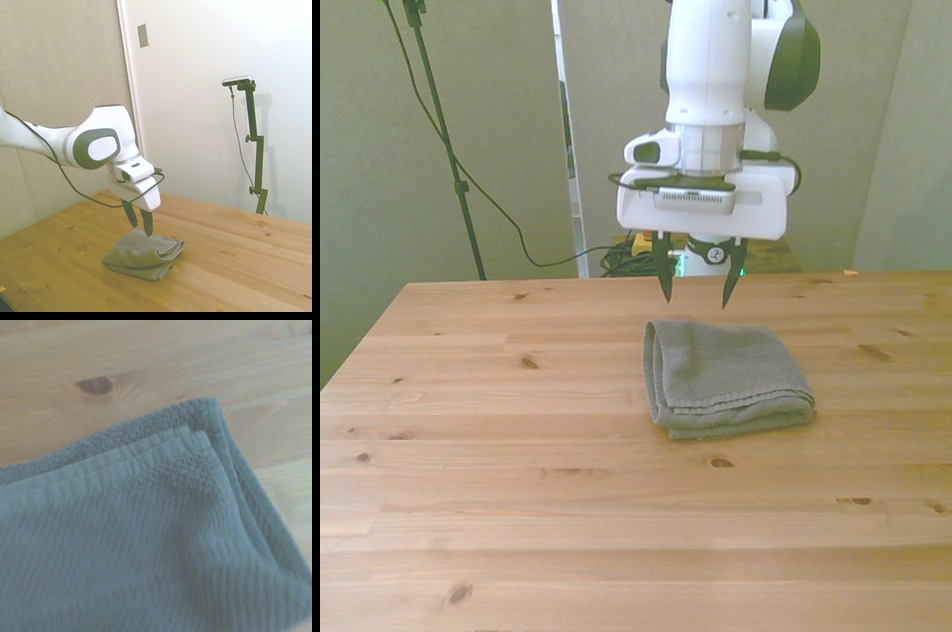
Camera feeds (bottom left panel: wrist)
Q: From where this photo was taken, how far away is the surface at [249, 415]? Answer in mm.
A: 280mm
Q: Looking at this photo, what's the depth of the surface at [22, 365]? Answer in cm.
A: 28.0cm
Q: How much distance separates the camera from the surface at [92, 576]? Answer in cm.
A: 25.4cm
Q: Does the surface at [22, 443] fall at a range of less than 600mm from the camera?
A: yes
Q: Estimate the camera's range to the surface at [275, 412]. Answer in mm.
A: 282mm
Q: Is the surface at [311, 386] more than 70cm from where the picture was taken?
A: no
